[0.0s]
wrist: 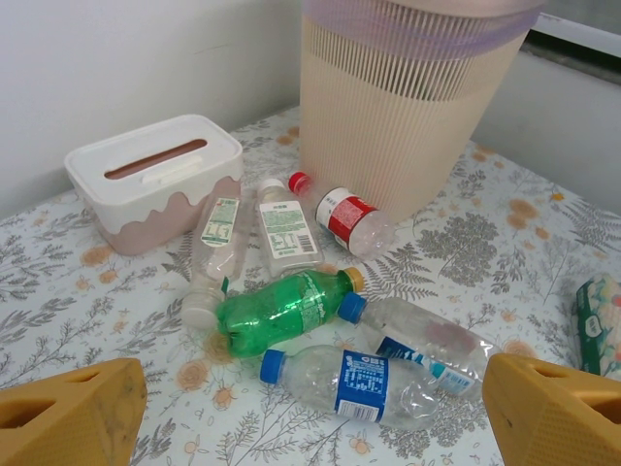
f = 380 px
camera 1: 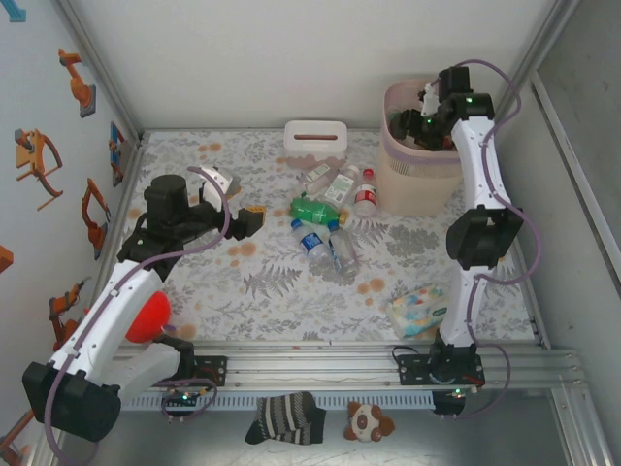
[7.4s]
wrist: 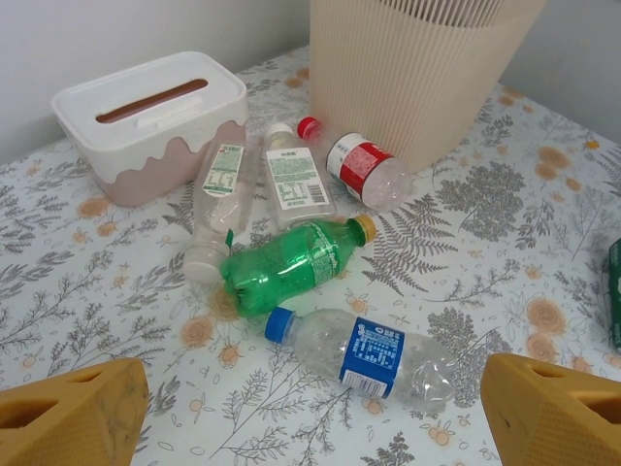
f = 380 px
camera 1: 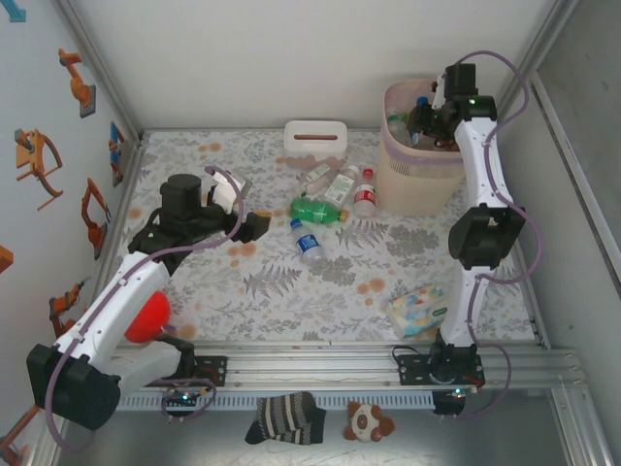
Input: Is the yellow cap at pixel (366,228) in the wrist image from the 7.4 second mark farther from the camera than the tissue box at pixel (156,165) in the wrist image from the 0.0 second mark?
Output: No
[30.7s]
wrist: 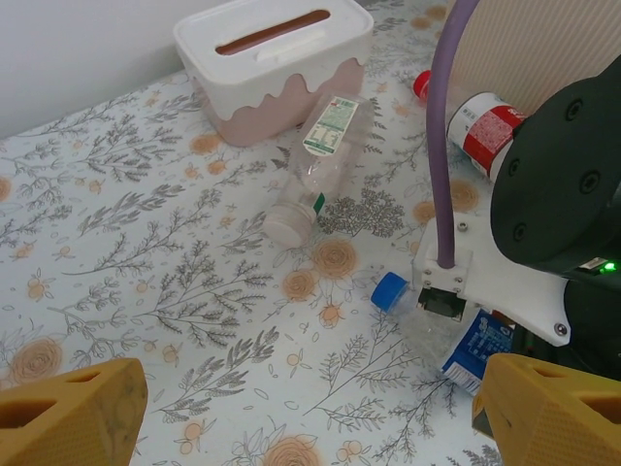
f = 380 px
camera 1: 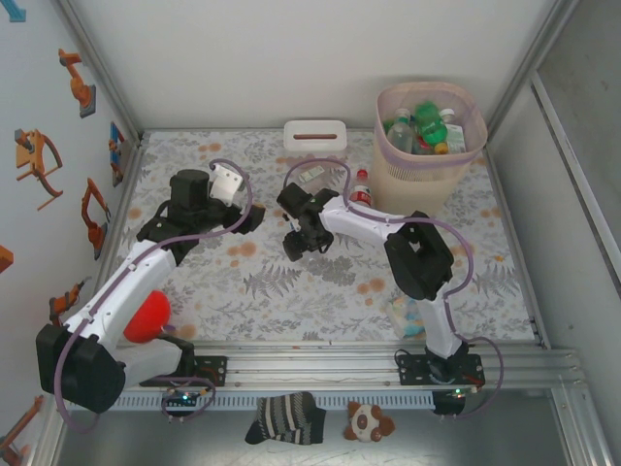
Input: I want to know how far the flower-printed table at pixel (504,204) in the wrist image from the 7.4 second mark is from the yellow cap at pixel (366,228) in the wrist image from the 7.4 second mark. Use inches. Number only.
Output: 8.8
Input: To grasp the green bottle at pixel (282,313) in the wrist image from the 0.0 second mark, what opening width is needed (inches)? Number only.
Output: 2.3
